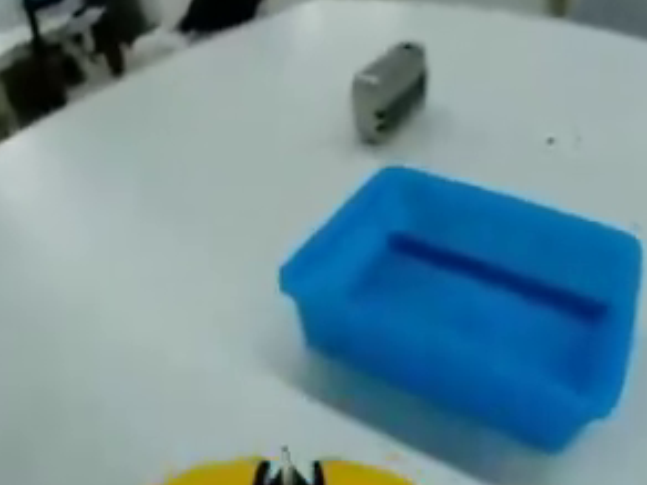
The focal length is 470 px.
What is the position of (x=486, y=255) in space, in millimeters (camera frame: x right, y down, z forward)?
(106, 9, 293)

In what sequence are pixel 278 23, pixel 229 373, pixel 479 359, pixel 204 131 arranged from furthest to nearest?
pixel 278 23, pixel 204 131, pixel 229 373, pixel 479 359

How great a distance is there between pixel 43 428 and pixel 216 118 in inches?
15.87

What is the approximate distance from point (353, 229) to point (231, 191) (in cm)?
16.1

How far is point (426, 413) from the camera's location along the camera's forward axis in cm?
22.4

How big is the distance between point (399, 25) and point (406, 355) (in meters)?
0.735

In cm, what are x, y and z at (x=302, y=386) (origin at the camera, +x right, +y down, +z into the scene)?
(-1.1, 7.7, 24.4)

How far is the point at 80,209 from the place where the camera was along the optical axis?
409mm

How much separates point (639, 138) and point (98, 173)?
58.6 centimetres

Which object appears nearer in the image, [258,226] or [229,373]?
[229,373]

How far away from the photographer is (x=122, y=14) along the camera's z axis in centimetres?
213.1

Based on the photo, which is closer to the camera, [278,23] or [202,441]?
[202,441]

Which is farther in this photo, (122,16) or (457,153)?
(122,16)

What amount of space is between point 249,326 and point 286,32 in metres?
0.700

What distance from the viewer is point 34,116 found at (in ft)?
7.279

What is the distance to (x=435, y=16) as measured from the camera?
82.5cm

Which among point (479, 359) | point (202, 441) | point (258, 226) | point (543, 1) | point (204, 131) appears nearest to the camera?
point (479, 359)

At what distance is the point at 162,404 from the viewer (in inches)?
9.43

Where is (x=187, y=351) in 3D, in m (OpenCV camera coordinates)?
(-0.081, 0.066, 0.269)

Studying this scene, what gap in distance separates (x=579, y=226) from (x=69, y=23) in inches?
85.20

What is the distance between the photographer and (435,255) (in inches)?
12.15

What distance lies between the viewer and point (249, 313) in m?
0.288

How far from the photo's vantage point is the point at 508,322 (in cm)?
26.0
